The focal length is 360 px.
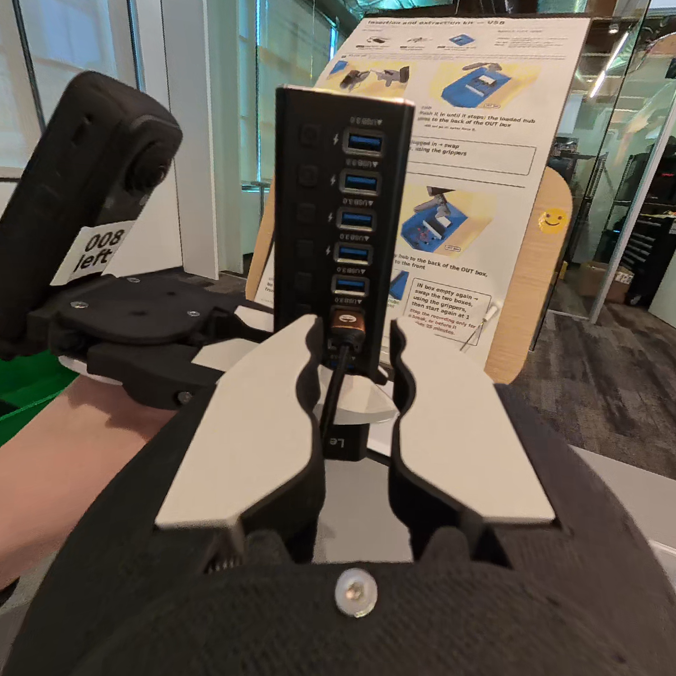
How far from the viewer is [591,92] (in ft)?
13.218

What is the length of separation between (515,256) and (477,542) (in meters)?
0.340

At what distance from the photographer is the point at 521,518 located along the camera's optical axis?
2.41 inches

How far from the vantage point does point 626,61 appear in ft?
10.649

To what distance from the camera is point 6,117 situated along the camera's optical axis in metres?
2.315

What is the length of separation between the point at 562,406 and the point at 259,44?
14.479ft

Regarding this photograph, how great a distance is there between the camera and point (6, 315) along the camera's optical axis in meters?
0.154

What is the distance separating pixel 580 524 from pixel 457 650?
0.105 feet

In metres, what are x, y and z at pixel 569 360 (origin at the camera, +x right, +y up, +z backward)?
(1.680, -0.165, -2.494)

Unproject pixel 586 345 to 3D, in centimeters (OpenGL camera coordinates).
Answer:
(203.1, -6.1, -280.0)

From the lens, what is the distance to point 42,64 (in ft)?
7.871

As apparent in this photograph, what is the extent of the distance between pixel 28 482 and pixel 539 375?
255.5cm

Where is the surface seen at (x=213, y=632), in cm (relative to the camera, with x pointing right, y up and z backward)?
(-1.5, -3.8, -4.8)

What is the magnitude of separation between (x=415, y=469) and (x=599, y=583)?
0.107ft

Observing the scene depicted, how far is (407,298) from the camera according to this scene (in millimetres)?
387

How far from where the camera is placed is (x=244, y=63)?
147.19 inches

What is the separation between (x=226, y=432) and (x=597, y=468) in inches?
21.19

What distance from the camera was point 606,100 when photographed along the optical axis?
3.880 m
